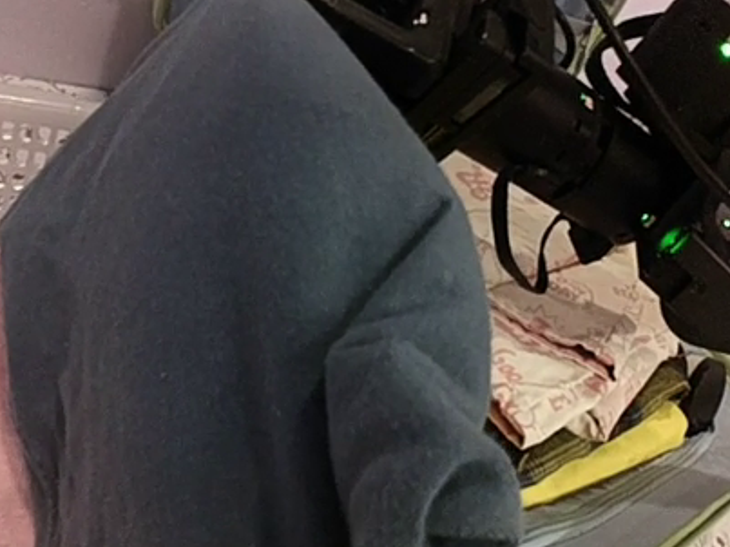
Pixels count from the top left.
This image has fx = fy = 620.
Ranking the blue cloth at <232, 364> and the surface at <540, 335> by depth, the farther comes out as the surface at <540, 335>.
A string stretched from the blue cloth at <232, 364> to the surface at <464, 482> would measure 5.6cm.
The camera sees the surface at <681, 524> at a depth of 26.6cm.
